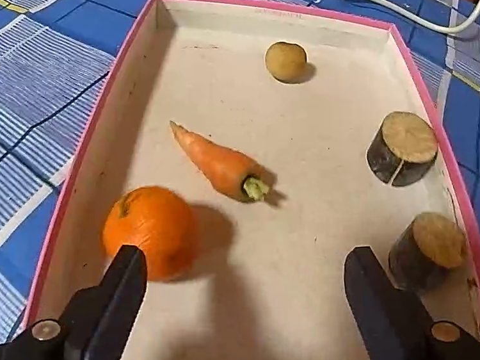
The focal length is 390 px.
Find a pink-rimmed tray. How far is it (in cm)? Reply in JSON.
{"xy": [417, 88], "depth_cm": 23.2}
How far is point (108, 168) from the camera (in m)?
0.191
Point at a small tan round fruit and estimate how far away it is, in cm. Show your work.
Location: (285, 61)
Edge pixels: (280, 41), (293, 83)
Apparent size = sqrt((293 - 280)**2 + (83 - 41)**2) = 44 px
Actual size ~ 2.8 cm
Depth = focal length * actual size / apparent size = 390 * 2.8 / 44 = 24.8 cm
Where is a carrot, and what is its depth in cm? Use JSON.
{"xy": [221, 161], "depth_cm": 18.3}
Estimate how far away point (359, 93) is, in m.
0.258
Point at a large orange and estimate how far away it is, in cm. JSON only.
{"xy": [148, 232], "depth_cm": 14.1}
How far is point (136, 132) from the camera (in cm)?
21.2
